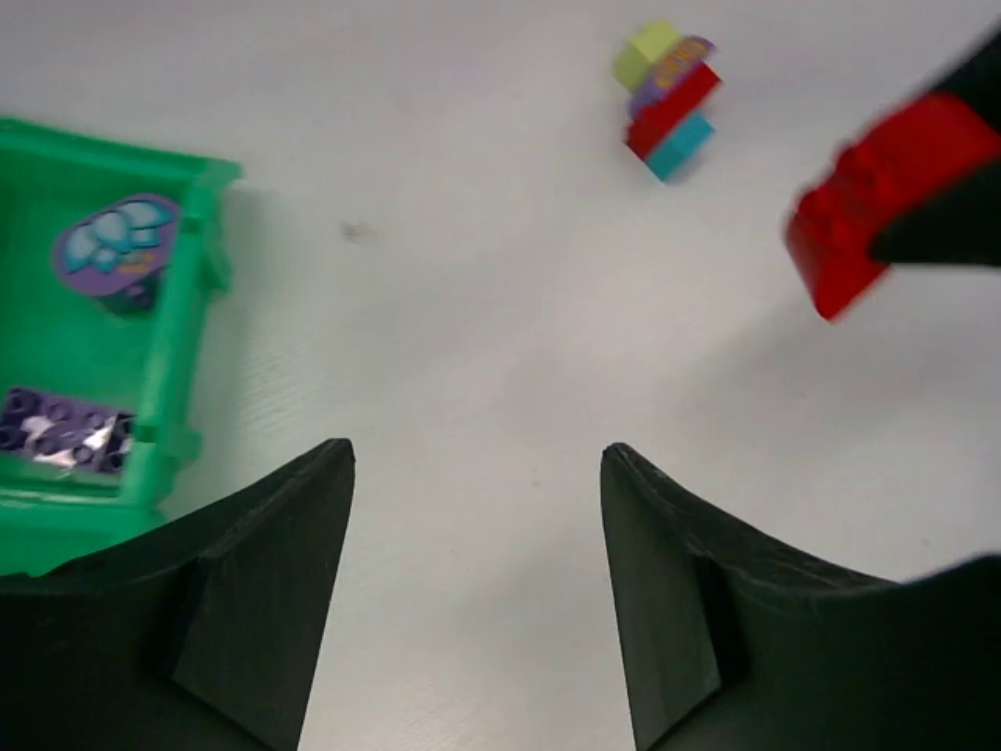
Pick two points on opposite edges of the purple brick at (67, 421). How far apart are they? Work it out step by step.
Physical size ≈ 3.1 cm
Endpoints: (57, 465), (73, 398)
Size in the image = √((73 - 57)² + (465 - 398)²) = 69 px
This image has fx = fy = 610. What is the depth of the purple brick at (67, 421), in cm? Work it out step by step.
Distance from the camera = focal length × physical size / size in the image = 610 × 3.1 / 69 = 27.4 cm
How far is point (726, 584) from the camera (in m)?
0.07
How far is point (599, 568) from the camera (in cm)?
35.1
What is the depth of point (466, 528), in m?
0.34
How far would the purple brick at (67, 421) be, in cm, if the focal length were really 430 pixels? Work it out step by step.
Distance from the camera = focal length × physical size / size in the image = 430 × 3.1 / 69 = 19.3 cm
